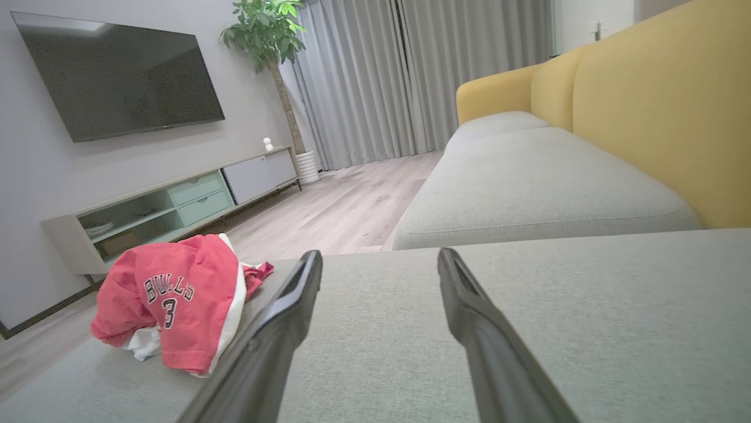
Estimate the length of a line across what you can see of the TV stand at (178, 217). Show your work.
Real size ≈ 192.0 cm
Edge pixels: (61, 255), (298, 179)
Size in pixels = sqrt((298 - 61)^2 + (255 - 179)^2) = 249 px
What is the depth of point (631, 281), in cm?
27.9
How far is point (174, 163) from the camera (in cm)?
224.7
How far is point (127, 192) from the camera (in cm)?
192.9
